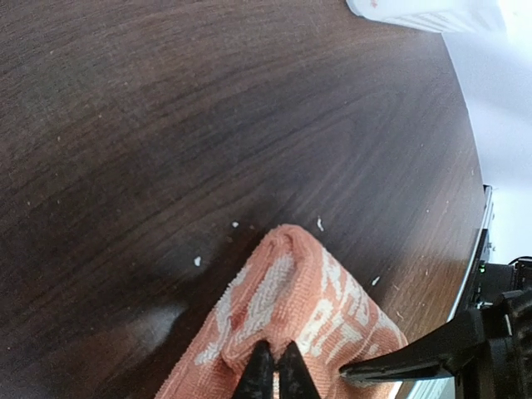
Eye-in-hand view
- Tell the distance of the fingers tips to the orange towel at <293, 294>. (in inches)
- 1.0 in
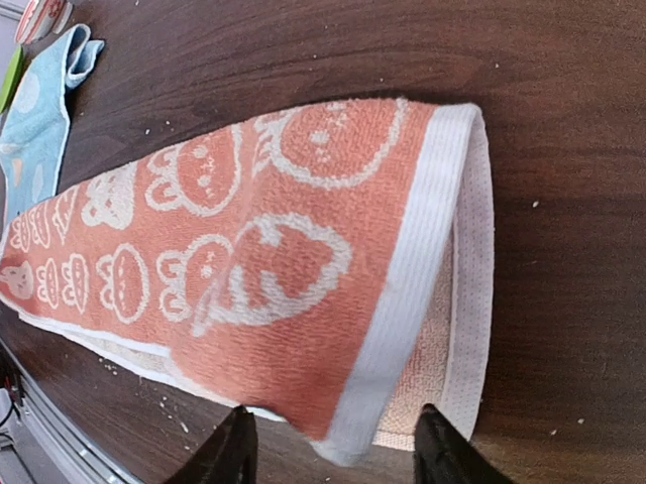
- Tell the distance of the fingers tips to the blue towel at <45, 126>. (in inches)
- 15.1 in
